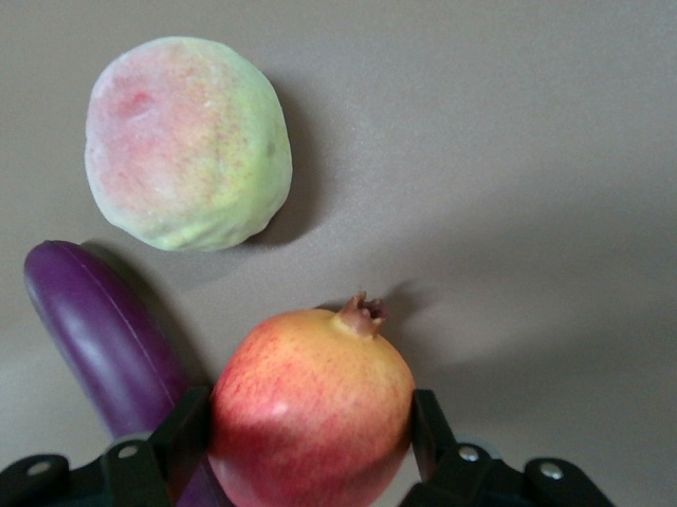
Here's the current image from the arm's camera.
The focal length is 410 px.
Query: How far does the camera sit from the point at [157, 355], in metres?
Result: 0.182 m.
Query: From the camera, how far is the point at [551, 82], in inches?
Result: 6.4 in.
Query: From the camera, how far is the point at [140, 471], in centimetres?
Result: 10.1 cm.
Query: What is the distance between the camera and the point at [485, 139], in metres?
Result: 0.170 m.
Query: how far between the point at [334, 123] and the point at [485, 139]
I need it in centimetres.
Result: 6.5 cm.
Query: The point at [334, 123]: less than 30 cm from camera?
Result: Yes.
